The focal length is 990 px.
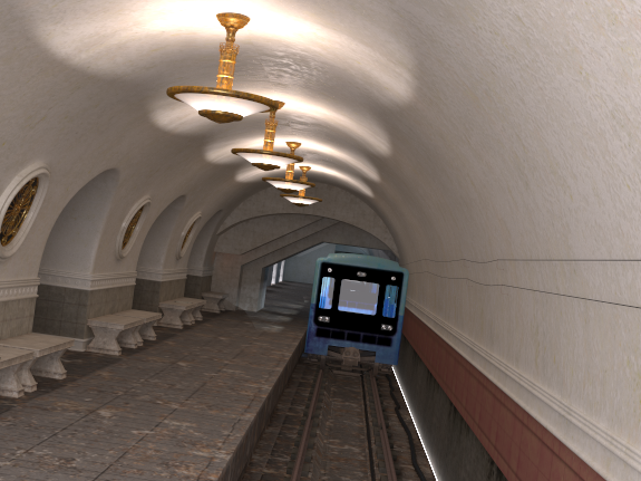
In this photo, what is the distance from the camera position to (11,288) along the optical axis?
38.6ft

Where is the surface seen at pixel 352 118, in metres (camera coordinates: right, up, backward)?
(0.41, 1.58, -12.93)

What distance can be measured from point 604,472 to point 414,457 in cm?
1022

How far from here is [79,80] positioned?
984 centimetres

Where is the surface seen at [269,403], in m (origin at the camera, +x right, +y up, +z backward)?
(-0.74, -2.34, -14.17)

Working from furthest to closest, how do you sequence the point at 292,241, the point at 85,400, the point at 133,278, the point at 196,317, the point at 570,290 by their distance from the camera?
the point at 292,241, the point at 196,317, the point at 133,278, the point at 85,400, the point at 570,290

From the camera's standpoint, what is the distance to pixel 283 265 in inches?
2472

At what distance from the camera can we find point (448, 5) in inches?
224

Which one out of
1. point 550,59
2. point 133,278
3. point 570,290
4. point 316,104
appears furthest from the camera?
point 133,278

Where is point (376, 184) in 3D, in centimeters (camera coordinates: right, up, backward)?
(110, 111, -1984)

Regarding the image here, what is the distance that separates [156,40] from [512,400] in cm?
473

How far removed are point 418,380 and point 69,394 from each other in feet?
32.6

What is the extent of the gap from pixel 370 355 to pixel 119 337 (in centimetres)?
860

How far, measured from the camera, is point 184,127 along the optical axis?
573 inches

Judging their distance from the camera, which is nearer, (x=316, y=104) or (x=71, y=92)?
(x=71, y=92)

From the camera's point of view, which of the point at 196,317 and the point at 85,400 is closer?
the point at 85,400

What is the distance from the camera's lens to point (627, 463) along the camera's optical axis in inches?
206

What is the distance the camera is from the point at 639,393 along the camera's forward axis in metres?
5.17

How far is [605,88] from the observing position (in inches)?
174

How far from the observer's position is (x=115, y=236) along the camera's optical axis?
16.4 meters

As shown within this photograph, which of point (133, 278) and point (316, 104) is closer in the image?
point (316, 104)

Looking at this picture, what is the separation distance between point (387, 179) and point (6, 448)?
995cm

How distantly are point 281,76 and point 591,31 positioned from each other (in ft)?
24.8
